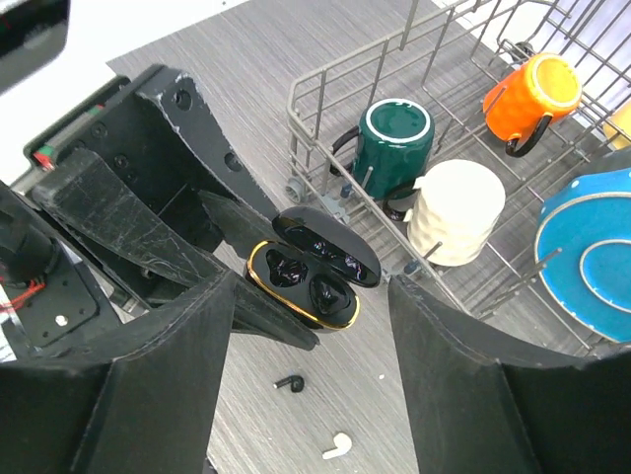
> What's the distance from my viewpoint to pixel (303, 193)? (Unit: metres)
0.470 m
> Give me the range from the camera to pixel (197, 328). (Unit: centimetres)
10.7 cm
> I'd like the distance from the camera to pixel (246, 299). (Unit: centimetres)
16.2 cm
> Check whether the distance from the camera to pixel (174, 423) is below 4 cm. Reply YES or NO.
NO
